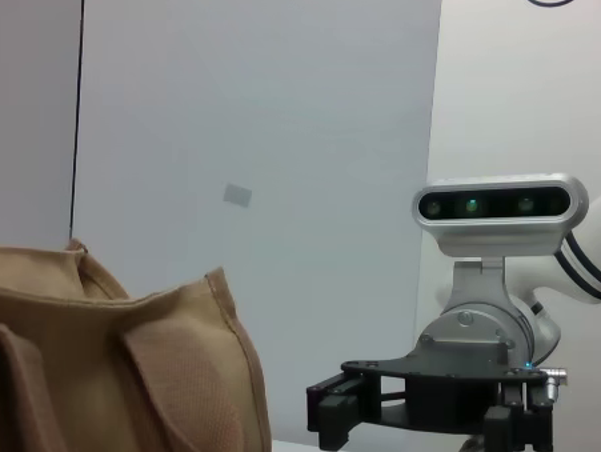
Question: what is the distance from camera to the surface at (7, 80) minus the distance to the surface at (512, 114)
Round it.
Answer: -126 centimeters

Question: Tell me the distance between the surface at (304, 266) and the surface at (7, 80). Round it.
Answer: 36 centimeters

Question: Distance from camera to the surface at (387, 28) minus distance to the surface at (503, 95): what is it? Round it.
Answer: -118 centimeters

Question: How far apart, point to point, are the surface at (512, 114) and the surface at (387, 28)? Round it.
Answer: 126 centimeters

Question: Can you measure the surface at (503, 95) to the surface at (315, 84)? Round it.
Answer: 127 centimeters

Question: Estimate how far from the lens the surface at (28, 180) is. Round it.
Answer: 83 centimeters

